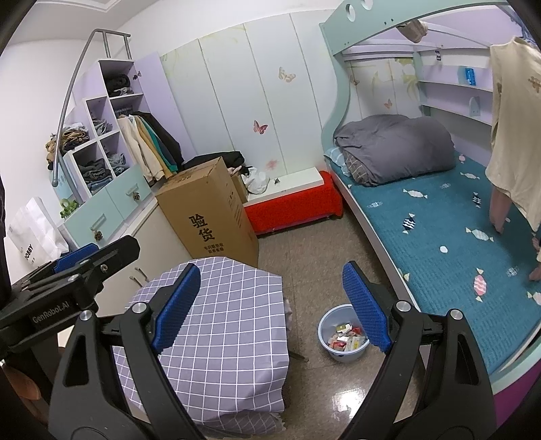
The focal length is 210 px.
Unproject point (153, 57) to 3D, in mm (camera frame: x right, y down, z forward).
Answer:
(-1029, -1313, 1236)

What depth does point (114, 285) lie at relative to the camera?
0.730 meters

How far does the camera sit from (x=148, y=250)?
1066 millimetres

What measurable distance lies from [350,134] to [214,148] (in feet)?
3.848

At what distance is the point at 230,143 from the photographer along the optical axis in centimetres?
176.0

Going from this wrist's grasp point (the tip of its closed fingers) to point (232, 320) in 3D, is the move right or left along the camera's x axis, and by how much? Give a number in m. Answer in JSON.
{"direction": "left", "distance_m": 0.098}

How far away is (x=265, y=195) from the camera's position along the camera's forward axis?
1691 mm

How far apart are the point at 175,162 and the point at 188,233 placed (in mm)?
546

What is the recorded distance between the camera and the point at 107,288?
0.681 metres

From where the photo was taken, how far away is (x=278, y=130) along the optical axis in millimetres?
1714

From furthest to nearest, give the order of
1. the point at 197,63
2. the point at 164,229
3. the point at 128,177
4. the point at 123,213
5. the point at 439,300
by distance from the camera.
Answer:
1. the point at 197,63
2. the point at 164,229
3. the point at 128,177
4. the point at 123,213
5. the point at 439,300

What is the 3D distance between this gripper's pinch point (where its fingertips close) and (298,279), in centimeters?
132.6

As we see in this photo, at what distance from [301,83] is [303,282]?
154.2 cm

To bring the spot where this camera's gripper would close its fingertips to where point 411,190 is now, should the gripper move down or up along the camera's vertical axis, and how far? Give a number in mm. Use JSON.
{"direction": "up", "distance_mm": 152}

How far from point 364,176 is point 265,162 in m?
0.936

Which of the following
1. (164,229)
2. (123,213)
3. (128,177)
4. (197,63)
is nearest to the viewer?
(123,213)

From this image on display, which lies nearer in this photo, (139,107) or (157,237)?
(157,237)

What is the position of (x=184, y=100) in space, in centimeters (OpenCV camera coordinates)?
(-76.0, -94.1, 153.2)

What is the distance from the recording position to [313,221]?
1.835 m

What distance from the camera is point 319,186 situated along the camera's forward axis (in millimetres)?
1615

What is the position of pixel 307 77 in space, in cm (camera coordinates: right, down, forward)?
(29.7, -108.8, 147.3)

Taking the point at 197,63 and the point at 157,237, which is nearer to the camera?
the point at 157,237

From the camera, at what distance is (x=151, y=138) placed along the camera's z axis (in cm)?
128.8

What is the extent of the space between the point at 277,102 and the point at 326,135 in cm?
51.1

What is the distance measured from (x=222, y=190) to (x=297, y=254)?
2.454 feet

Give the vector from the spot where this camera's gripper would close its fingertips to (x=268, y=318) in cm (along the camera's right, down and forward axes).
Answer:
(-0.9, 21.8, 30.6)

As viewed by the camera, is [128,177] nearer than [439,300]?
No
